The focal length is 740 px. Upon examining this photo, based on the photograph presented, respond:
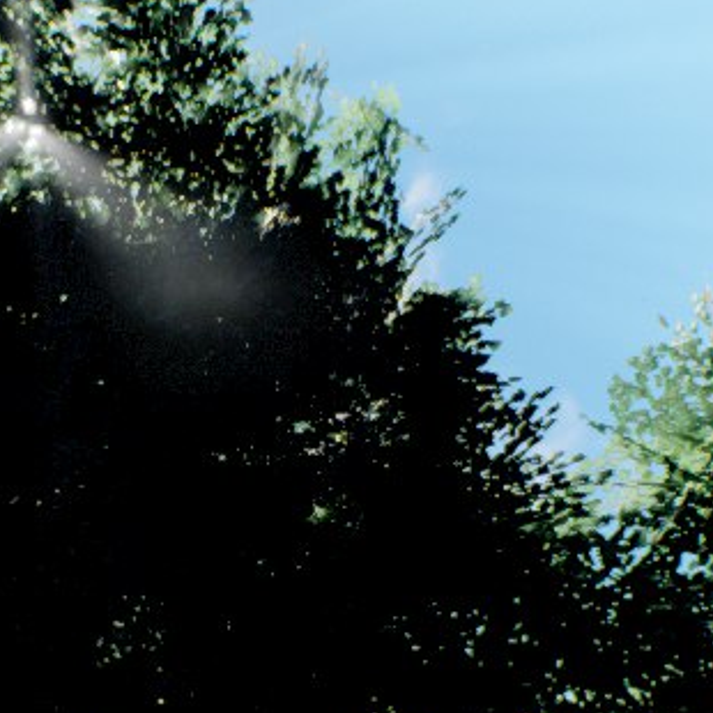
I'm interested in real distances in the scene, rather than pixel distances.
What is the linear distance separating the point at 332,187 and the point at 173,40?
5.79m

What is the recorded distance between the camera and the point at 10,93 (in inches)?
640

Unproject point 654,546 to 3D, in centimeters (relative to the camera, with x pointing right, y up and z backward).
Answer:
(801, -539, -2167)

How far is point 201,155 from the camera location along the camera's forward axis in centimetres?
2067

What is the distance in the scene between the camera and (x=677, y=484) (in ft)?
70.6

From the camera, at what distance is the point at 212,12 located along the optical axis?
19.1 m

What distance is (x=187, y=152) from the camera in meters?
19.8

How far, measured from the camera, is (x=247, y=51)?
75.1ft

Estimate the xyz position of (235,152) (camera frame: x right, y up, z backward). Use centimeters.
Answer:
(-331, 516, -2000)

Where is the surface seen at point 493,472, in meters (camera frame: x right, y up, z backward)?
(3.49, -3.21, -20.51)

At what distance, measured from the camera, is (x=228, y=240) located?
1734cm

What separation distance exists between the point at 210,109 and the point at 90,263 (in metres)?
4.74

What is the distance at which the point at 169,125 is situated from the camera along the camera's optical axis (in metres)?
19.6

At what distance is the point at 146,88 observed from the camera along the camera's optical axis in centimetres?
2036
